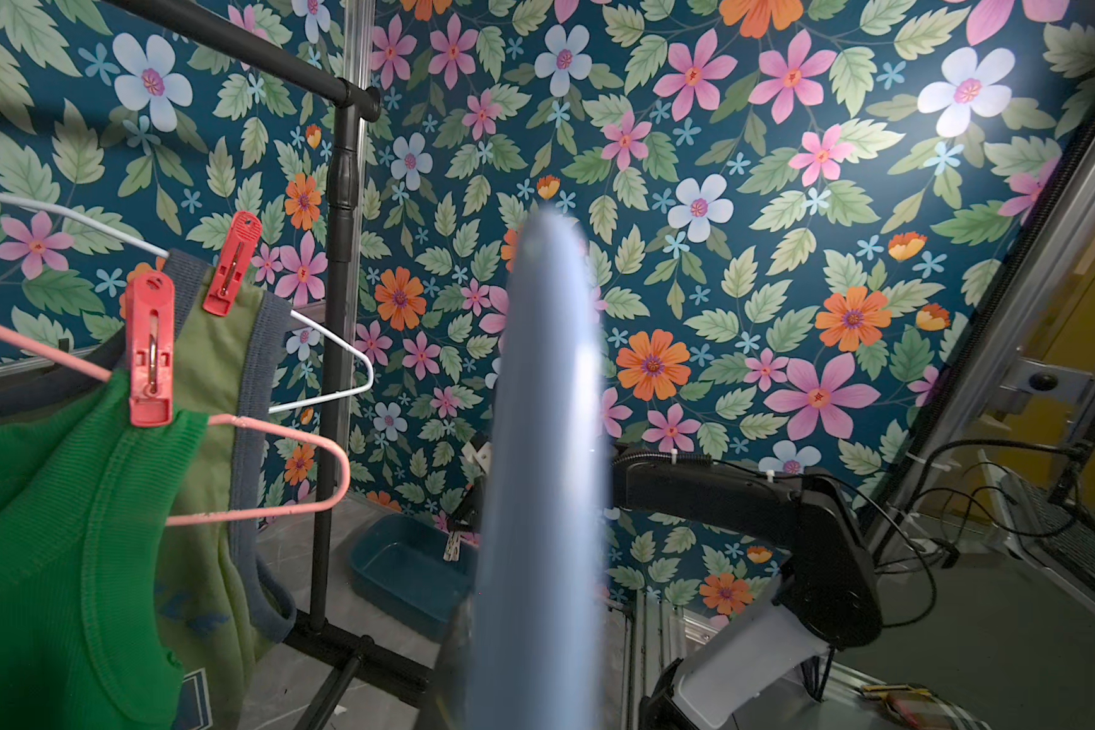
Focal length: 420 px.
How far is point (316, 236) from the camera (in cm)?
78.0
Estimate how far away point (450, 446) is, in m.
0.945
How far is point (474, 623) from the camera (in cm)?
6.1
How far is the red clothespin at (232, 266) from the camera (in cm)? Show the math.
Physical size ≈ 5.8 cm
Endpoints: (216, 315), (251, 213)
Apparent size = sqrt((251 - 216)^2 + (315 - 213)^2) = 108 px
Distance from the camera = focal length * physical size / apparent size = 420 * 5.8 / 108 = 22.6 cm
